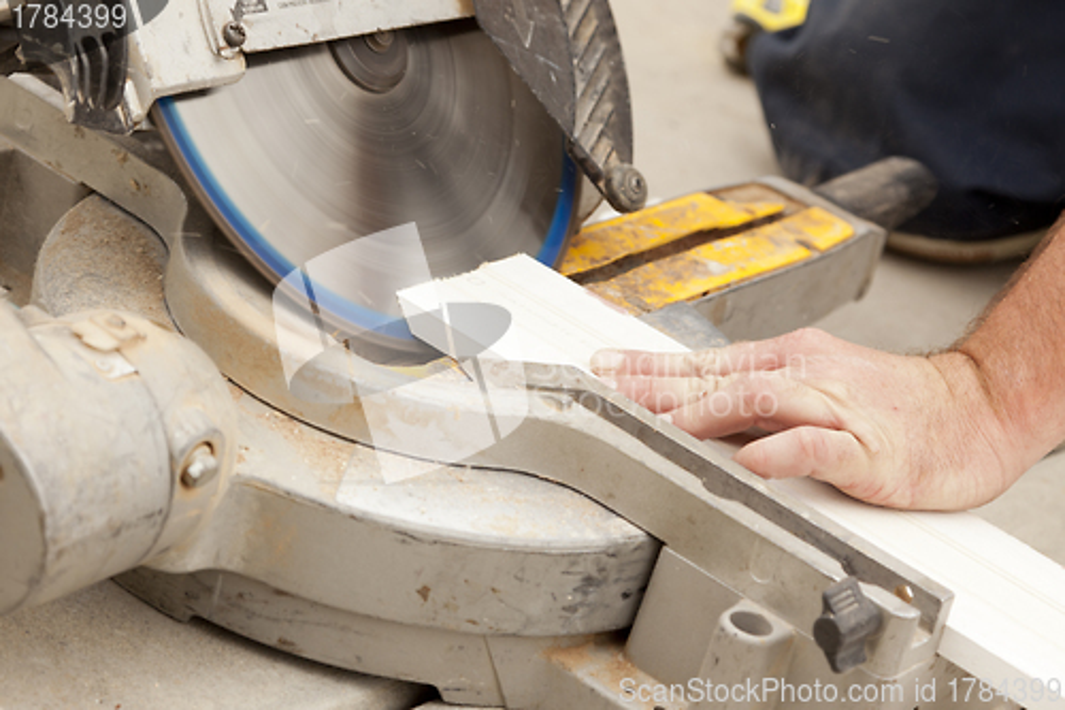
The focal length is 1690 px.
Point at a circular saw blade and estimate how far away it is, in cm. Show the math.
Location: (375, 167)
Opposite edges: (175, 154), (576, 175)
Apparent span = √((576 − 175)² + (175 − 154)²) = 402 px
Actual span ≈ 20.4 cm
Depth = focal length × actual span ÷ apparent span = 1690 × 20.4 ÷ 402 = 85.8 cm
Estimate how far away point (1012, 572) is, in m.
0.754
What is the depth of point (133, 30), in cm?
75.6
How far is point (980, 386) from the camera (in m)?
0.846
